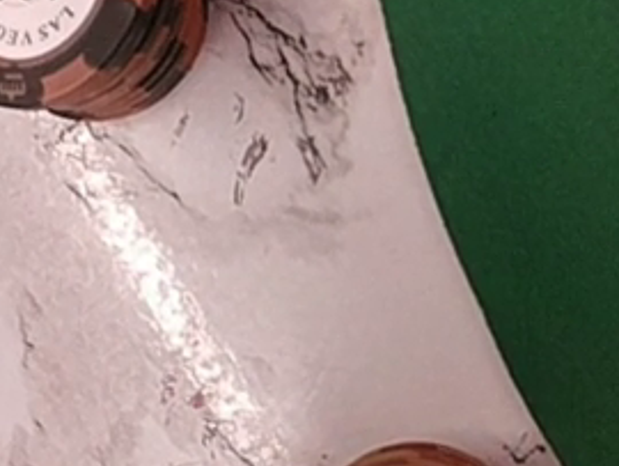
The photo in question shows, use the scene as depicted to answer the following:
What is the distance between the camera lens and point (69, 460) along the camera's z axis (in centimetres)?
15.2

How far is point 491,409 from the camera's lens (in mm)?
136

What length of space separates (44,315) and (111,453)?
30 mm

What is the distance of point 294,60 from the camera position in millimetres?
139

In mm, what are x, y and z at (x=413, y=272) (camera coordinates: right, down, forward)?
(18, 7, 137)

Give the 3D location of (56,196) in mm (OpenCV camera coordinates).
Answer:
(-49, -7, 148)

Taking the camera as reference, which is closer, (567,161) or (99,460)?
(567,161)

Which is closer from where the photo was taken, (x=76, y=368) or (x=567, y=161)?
(x=567, y=161)

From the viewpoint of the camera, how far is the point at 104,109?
13.0 cm

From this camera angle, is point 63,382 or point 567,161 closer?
point 567,161

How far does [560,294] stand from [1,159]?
0.360ft

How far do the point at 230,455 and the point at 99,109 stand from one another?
68 millimetres

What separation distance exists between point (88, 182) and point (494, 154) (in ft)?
0.25

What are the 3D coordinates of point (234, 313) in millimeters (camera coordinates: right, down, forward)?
(-14, 15, 143)

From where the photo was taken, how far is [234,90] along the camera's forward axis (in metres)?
0.14

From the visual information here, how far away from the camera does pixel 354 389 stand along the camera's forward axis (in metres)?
0.14

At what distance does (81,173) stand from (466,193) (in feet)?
0.24

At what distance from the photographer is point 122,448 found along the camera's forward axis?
0.490ft

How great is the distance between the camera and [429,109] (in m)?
0.13

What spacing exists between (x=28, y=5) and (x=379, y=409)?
0.09 metres

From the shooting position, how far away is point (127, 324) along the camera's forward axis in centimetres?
14.7
